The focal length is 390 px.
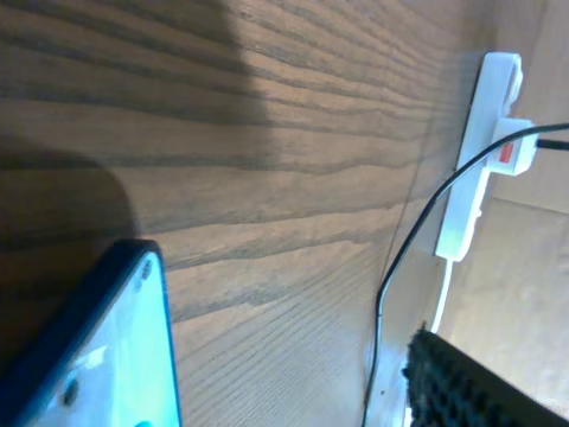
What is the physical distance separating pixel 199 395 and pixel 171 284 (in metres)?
0.05

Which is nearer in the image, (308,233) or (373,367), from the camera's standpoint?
(308,233)

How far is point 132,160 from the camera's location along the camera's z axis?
0.278ft

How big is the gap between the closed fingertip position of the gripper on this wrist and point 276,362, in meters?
0.09

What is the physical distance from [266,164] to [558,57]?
76.7cm

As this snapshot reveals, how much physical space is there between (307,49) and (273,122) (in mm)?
29

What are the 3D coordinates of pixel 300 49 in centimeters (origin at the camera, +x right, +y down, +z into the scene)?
(0.5, -5.4, 12.6)

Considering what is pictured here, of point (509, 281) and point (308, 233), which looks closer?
point (308, 233)

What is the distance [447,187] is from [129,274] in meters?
0.36

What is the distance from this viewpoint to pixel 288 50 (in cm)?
12.1

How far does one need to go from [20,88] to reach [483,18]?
362 mm

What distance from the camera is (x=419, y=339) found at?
9.2cm

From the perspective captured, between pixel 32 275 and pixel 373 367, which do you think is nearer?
pixel 32 275

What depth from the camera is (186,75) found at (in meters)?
0.09

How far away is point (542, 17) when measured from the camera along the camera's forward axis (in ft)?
2.14

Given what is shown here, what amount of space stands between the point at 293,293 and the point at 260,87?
9.2cm

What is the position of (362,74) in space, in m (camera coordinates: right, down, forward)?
(0.033, -0.060, 0.168)

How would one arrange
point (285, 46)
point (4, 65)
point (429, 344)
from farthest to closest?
point (285, 46)
point (429, 344)
point (4, 65)

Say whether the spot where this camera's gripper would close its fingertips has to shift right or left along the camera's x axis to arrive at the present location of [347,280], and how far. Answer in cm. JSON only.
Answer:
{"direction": "right", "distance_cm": 4.1}

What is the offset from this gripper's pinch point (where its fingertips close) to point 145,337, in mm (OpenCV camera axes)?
(-24, -8, -17)

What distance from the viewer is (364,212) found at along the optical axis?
21.5 centimetres

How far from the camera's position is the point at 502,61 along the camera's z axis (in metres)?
0.35

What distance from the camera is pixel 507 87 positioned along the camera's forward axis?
1.156ft

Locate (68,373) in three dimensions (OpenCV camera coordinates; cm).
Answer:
(-3.5, 2.6, 6.1)

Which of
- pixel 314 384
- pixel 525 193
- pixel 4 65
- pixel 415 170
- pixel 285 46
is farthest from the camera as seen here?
pixel 525 193

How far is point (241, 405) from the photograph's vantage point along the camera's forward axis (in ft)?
0.52

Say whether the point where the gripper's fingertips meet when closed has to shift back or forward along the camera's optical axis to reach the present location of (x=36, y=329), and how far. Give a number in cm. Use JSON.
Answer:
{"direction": "back", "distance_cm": 1.9}
